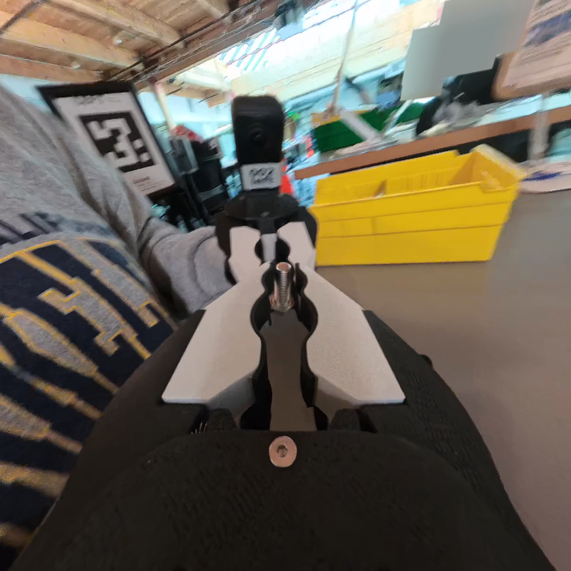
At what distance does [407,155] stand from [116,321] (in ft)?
2.416

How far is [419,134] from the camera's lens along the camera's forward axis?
70.7 centimetres

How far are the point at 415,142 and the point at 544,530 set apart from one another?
0.724 m

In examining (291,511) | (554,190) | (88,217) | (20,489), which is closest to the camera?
(291,511)

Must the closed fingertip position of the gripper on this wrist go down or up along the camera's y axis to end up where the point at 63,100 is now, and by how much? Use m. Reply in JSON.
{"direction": "up", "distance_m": 0.449}

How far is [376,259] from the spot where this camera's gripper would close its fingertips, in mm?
243

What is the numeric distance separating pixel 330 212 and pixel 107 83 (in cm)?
79.0

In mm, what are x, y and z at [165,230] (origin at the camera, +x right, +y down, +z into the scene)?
(-195, -90, 390)

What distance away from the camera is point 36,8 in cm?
333.7

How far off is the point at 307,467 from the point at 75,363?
0.224 metres

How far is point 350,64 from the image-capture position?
4978 millimetres

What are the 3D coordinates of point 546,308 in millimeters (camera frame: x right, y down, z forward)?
(244, 22, 223)

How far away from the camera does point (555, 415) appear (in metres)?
0.154

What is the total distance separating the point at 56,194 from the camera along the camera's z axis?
23.4 cm

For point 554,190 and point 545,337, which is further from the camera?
point 554,190

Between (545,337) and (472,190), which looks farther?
(472,190)

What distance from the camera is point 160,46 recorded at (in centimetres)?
489.6

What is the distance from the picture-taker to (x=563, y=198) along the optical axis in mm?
391

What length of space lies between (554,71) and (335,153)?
0.522 meters

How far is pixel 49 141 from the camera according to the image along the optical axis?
26.1 centimetres

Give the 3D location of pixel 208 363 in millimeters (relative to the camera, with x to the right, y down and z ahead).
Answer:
(-24, 24, 74)

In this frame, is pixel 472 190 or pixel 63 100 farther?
pixel 63 100

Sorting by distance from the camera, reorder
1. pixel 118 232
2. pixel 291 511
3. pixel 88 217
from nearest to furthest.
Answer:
pixel 291 511 → pixel 88 217 → pixel 118 232

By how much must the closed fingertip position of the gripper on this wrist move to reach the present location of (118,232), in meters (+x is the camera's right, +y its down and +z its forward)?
(-0.233, -0.061, 0.181)

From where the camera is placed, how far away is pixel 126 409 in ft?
0.202

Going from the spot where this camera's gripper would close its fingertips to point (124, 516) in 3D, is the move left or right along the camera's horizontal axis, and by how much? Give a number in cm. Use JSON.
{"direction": "left", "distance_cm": 2.8}

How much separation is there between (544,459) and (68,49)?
6.687 metres
